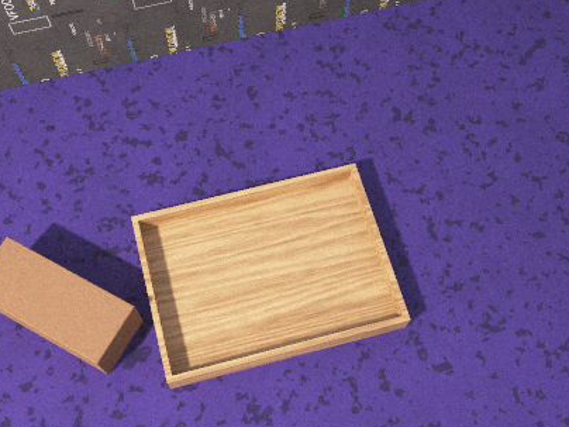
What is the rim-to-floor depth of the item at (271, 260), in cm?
1.9

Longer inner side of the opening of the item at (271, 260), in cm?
20.5

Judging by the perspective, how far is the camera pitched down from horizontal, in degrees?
65

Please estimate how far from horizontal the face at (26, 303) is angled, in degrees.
0

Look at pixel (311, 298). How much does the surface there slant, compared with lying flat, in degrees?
0

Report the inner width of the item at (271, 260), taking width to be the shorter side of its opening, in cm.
14.8

